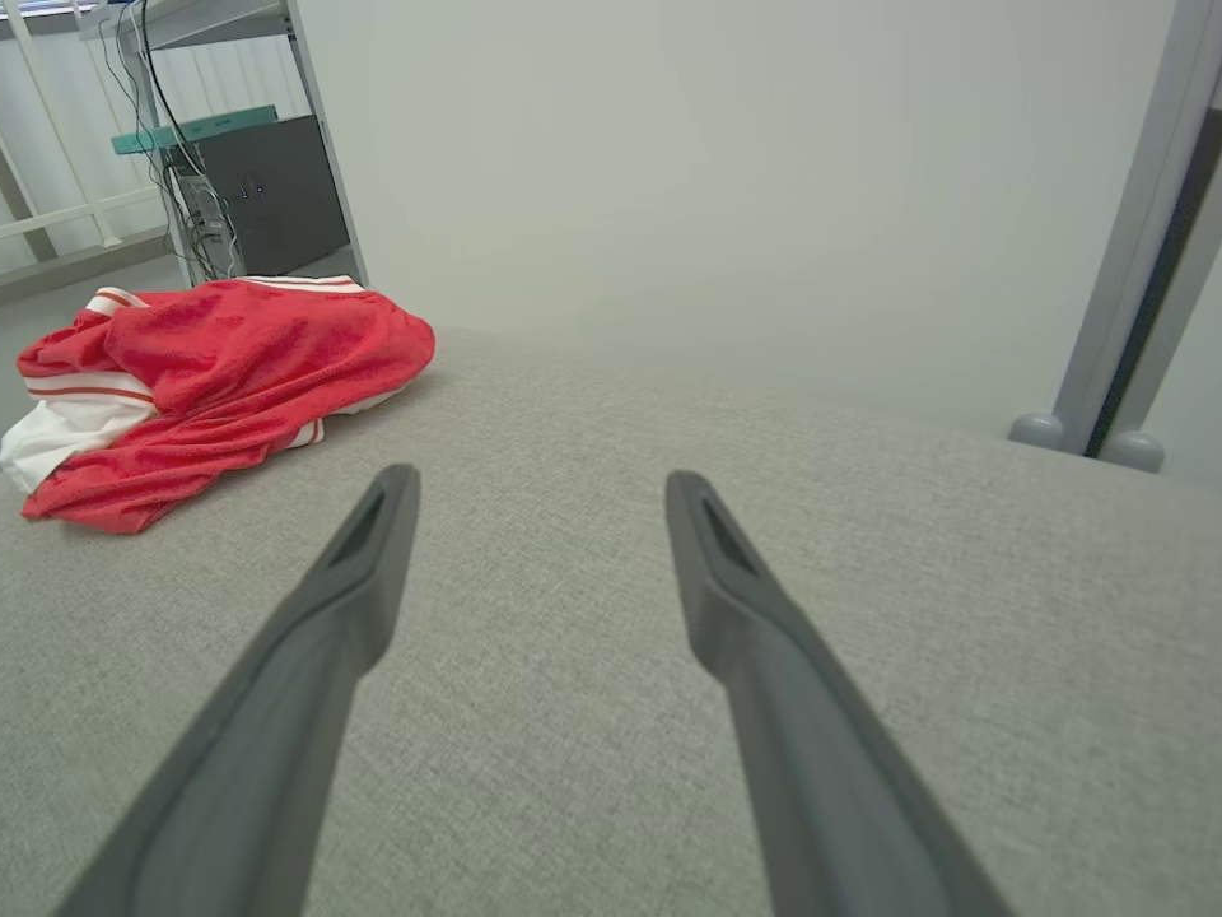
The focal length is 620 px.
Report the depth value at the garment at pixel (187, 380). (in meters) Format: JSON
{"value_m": 0.34}
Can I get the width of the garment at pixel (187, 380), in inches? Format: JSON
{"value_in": 5}
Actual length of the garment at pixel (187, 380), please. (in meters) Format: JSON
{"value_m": 0.23}
